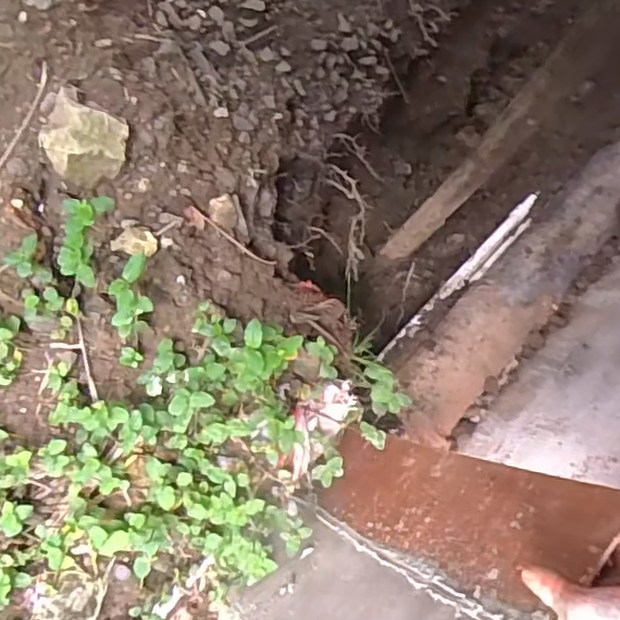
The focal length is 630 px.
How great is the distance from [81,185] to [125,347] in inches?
9.80

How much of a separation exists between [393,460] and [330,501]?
142mm

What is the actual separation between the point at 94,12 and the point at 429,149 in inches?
43.35

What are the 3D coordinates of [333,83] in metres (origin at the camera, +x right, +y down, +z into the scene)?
(0.049, -0.472, 1.309)

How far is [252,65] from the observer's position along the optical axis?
124.0cm

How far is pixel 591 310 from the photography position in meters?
1.484

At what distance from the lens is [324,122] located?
1320 millimetres

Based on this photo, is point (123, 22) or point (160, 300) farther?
point (123, 22)

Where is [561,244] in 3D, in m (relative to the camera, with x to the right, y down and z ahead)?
(0.599, -0.157, 1.496)

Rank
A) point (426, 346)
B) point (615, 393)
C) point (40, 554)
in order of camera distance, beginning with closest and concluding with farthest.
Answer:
point (40, 554) → point (615, 393) → point (426, 346)

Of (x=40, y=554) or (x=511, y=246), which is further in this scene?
(x=511, y=246)

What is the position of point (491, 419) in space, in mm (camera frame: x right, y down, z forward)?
(401, 242, 1393)

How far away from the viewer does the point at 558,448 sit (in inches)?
49.62

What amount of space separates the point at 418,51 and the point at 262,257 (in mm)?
705

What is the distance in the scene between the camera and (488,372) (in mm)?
1438

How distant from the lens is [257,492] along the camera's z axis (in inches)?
38.63

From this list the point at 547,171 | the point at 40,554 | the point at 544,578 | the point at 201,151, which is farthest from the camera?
the point at 547,171

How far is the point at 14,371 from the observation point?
906mm

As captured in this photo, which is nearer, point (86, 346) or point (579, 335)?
point (86, 346)

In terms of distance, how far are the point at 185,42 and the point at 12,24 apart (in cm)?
34.1

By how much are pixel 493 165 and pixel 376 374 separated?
0.378 metres

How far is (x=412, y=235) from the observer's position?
1.300 metres

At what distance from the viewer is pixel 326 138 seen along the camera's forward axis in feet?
4.373
